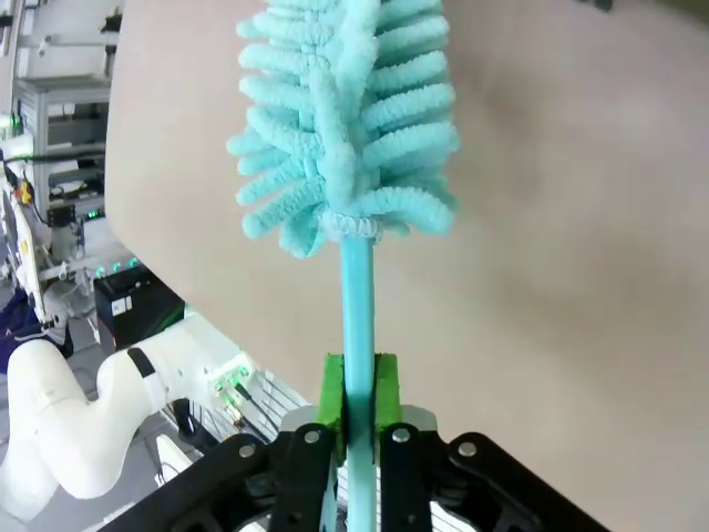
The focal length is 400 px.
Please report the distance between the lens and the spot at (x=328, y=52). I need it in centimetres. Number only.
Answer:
9.6
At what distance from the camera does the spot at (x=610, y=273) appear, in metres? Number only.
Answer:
0.217
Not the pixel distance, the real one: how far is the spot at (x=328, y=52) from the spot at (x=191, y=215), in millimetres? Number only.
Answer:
394
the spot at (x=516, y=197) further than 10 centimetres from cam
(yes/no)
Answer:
yes
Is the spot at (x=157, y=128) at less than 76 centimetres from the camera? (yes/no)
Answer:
yes
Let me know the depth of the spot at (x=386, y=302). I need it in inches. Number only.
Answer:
12.7
